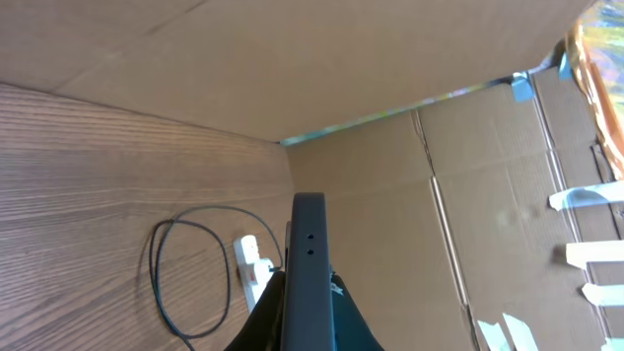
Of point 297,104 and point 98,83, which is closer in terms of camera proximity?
point 98,83

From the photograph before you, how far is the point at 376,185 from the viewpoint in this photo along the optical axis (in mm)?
1003

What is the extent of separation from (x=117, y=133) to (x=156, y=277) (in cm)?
23.4

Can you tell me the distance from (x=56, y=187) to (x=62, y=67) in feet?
0.483

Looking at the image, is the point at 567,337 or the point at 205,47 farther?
the point at 567,337

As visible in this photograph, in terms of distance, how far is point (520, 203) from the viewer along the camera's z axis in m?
0.865

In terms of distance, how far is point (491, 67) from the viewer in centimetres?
76.7

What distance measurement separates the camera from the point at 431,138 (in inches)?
37.36

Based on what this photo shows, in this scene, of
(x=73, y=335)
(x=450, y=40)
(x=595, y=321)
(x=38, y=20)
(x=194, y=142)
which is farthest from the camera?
(x=595, y=321)

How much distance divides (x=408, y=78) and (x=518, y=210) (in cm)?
49.1

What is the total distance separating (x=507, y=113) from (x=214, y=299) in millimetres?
878

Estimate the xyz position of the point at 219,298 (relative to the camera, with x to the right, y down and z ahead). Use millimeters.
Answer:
(-181, 239, 622)

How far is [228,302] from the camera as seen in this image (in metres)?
0.643

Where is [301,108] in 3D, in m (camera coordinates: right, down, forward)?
(-0.026, -0.157, 0.757)

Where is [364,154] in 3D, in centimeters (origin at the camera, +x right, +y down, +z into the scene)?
(16.5, -6.7, 101.8)

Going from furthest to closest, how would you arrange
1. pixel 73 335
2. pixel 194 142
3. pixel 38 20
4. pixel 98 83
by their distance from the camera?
pixel 194 142 → pixel 98 83 → pixel 73 335 → pixel 38 20

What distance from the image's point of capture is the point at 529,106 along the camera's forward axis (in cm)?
86.3

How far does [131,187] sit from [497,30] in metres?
0.672

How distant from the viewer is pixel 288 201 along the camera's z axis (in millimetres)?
1029

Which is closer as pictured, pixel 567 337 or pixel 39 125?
pixel 39 125

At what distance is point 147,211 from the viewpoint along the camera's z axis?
1.699 ft

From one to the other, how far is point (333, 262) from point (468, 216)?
1.425 ft

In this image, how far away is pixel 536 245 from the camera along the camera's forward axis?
0.850 metres
